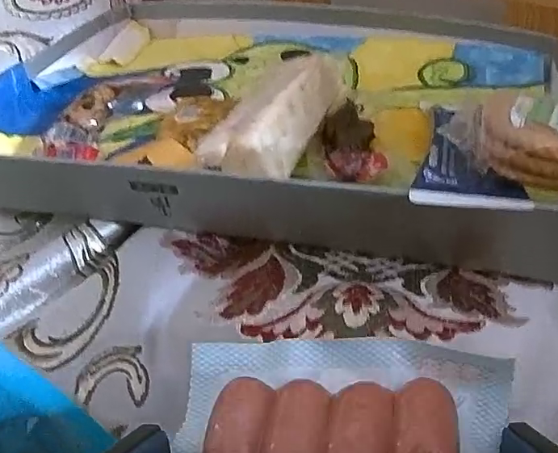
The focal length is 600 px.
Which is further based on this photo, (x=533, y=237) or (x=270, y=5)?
(x=270, y=5)

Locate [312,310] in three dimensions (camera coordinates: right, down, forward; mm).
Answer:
(13, 31, 224)

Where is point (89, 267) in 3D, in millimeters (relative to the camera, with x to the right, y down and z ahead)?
(-87, 17, 266)

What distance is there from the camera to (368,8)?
0.435m

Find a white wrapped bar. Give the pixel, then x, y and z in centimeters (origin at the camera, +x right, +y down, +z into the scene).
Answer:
(266, 119), at (-0.6, -4.8, 26.7)

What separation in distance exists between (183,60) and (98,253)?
0.725 ft

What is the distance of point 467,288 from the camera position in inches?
8.67

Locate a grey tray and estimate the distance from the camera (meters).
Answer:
(264,209), 0.245 meters

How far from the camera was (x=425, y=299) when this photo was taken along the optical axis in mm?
218

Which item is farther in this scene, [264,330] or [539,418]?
[264,330]

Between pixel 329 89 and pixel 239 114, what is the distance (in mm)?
70

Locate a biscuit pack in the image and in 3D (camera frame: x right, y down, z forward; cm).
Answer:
(537, 140), at (9.6, -3.4, 21.0)

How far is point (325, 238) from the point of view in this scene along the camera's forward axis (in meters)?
0.244

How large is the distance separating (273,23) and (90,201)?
251mm

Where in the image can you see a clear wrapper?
[60, 264]

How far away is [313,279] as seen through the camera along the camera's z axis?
0.768 feet

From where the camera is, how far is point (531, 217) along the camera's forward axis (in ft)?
0.683

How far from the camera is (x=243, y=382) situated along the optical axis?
14.5 cm

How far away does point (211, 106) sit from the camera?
1.137 ft

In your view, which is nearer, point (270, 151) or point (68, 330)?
point (68, 330)

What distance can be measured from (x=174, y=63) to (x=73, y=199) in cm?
20.1
